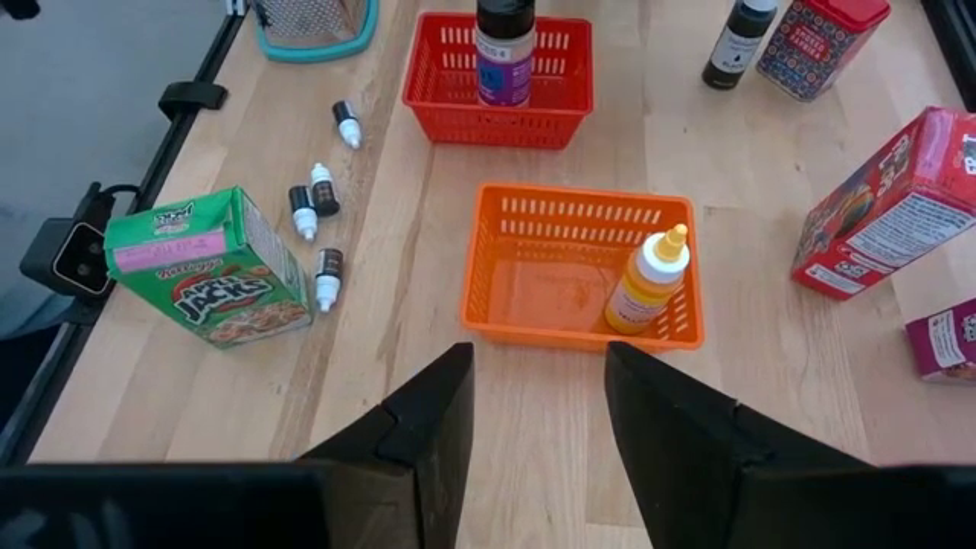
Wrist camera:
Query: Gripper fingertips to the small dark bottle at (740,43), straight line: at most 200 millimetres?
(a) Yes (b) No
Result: b
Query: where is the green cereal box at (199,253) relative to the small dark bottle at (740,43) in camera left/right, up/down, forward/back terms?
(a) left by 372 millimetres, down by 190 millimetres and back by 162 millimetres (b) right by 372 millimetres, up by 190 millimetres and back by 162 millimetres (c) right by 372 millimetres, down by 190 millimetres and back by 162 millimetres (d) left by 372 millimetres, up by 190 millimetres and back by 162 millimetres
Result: a
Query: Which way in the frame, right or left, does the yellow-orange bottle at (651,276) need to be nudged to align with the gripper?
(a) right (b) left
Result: b
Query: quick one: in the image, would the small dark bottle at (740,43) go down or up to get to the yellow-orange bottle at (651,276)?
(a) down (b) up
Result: a
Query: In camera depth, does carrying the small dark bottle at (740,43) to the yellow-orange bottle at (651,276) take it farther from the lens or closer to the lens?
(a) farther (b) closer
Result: b
